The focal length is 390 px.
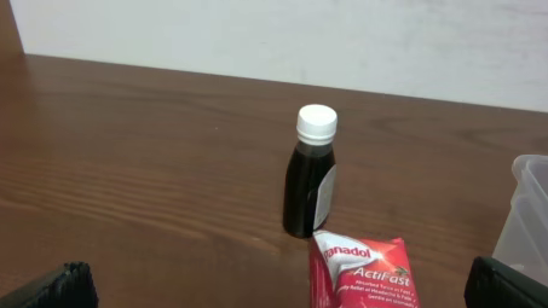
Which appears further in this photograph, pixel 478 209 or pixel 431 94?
pixel 431 94

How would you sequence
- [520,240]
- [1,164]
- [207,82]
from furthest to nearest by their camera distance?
[207,82] → [1,164] → [520,240]

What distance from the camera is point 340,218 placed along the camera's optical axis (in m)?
0.37

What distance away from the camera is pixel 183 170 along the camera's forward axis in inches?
16.48

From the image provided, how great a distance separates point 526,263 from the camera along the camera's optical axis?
267 mm

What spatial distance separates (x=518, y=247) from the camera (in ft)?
0.92

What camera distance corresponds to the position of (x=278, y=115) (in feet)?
1.75

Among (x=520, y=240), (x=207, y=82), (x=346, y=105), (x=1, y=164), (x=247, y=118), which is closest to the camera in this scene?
(x=520, y=240)

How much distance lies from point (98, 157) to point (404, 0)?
0.44m

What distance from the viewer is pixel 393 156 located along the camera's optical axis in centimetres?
46.0

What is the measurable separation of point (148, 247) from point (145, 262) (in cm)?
1.6

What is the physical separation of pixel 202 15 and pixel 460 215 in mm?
450

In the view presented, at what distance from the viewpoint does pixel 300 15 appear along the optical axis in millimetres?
565

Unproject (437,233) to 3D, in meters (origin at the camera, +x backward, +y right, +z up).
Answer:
(-0.358, 0.148, -0.072)

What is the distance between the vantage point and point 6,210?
0.35m

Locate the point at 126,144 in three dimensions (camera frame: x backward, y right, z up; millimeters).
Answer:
(-457, -172, 12)

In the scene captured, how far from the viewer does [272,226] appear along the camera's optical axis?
35.5 centimetres

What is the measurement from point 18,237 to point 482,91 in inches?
23.69

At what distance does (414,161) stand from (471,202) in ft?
0.26

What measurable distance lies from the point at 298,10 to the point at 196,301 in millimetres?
428

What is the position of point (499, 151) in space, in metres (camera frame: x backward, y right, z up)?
(-0.482, 0.276, 0.003)

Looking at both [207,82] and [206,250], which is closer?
[206,250]

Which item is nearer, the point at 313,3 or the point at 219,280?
the point at 219,280
